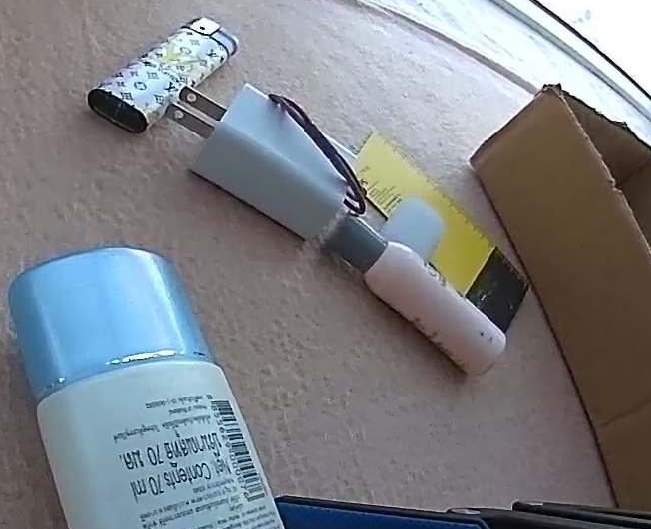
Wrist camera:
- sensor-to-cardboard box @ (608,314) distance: 9.9 inches.
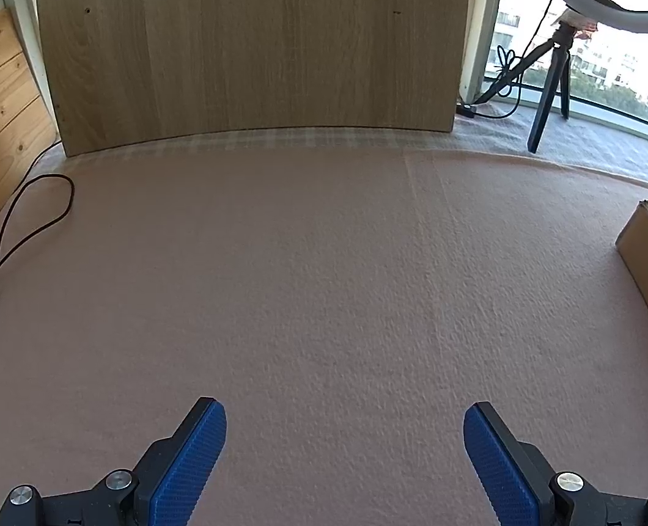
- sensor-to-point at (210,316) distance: 10.8 inches.
